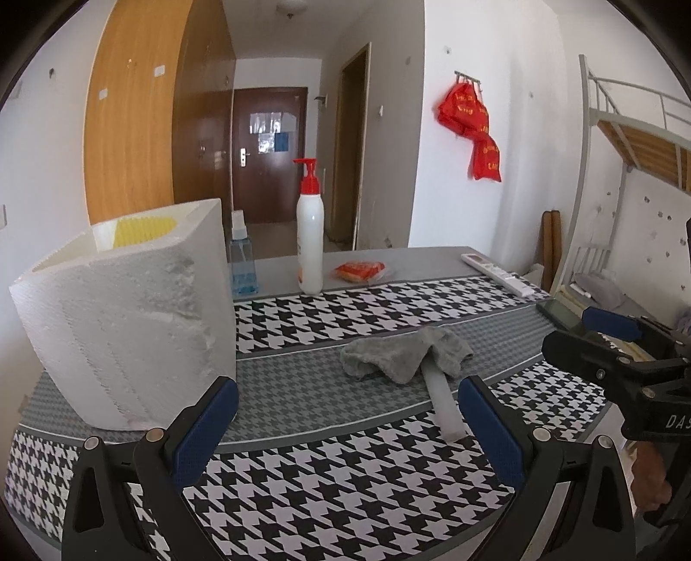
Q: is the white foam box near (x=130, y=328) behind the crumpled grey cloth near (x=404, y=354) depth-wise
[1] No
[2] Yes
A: 1
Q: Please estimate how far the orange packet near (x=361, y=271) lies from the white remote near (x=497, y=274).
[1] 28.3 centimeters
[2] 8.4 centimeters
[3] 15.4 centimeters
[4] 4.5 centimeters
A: 1
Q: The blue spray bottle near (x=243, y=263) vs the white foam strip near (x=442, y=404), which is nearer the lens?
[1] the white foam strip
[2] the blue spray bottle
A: 1
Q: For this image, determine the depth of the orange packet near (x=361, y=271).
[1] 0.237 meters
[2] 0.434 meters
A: 2
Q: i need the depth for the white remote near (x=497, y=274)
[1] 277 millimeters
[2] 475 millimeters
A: 2
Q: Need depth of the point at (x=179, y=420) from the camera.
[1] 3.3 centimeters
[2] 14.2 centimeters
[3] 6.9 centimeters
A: 3
